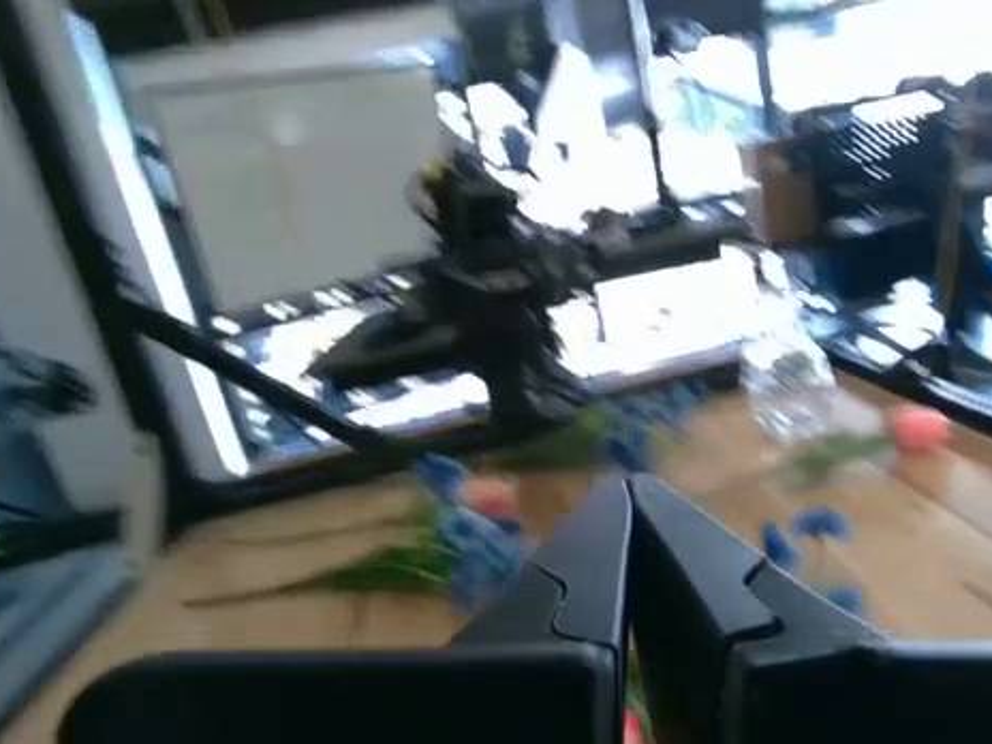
[request] Give me the range from the camera to the blue flower at x=817, y=522.
[reply] 42.0 cm
[request] With respect to the gripper, is the blue flower at x=817, y=522 located on the left or on the right?
[reply] right
[request] To point my fingers straight at the blue flower at x=817, y=522, up or down in my image?
[reply] down
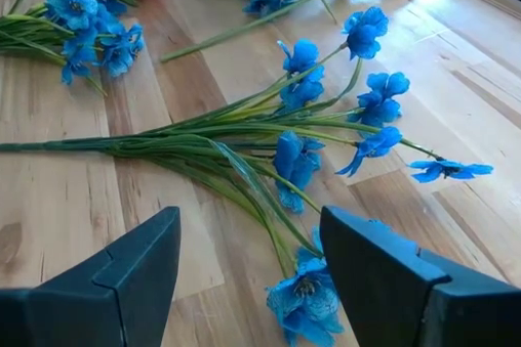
[request] Give me the range from the camera to the blue flower at x=366, y=25.
[reply] 20.4 cm
[request] With respect to the gripper, is the blue flower at x=366, y=25 located on the left or on the right?
[reply] right
[request] To point my fingers straight at the blue flower at x=366, y=25, up or down in my image?
[reply] up
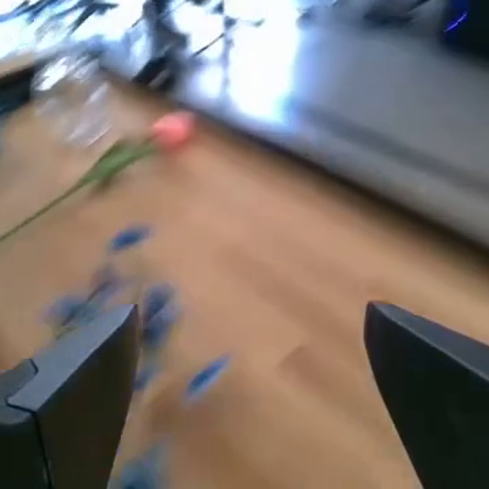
[request] Give me the range from the camera to the pink tulip at x=173, y=127.
[reply] 50.5 cm
[request] With respect to the gripper, is the pink tulip at x=173, y=127 located on the left or on the right?
[reply] left
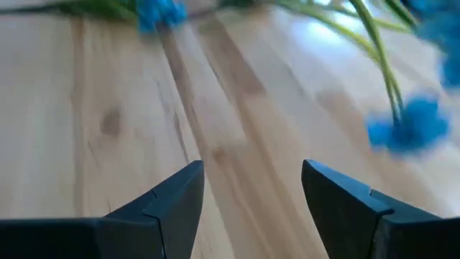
[request] Give me the range from the camera to the blue flower at x=160, y=13.
[reply] 28.8 cm
[request] With respect to the gripper, is the blue flower at x=160, y=13 located on the left or on the right?
[reply] left
